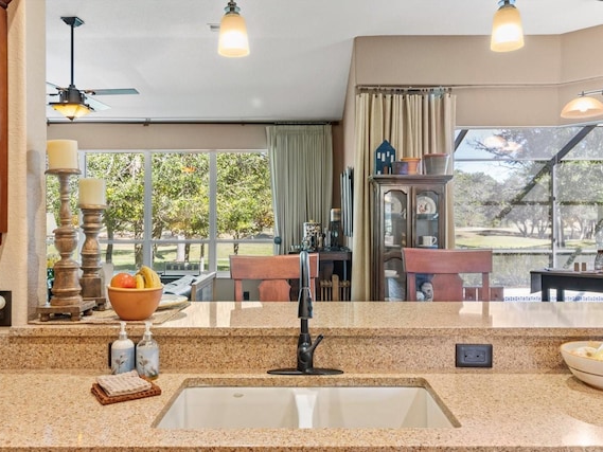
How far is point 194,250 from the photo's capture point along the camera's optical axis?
6617 mm

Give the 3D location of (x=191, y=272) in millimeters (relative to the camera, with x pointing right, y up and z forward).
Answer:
(-1411, -597, 6012)

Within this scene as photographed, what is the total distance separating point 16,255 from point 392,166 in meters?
3.12

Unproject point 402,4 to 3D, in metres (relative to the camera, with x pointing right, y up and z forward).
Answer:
(0.77, 1.69, 3.60)

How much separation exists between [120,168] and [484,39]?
4.91 m

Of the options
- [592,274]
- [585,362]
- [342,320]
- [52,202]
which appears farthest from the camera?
[52,202]

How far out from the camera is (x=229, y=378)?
4.25 feet

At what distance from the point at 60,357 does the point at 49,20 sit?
11.0 feet

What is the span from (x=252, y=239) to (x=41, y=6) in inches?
203

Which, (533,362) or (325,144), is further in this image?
(325,144)

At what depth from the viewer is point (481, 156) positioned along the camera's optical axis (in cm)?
489

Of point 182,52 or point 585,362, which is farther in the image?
point 182,52

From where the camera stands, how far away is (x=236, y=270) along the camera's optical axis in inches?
80.3

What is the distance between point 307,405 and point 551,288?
3469 mm

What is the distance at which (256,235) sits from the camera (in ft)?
21.5

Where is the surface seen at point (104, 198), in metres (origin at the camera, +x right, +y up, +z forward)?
(-0.66, 0.09, 1.56)

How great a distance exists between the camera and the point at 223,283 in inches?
255

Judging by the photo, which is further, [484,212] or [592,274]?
[484,212]

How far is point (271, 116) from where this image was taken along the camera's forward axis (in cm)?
623

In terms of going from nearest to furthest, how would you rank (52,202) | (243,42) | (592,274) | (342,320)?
(342,320)
(243,42)
(592,274)
(52,202)

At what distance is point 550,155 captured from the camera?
15.8ft

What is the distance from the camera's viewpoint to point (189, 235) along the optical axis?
662cm

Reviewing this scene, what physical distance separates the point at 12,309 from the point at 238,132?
17.6ft
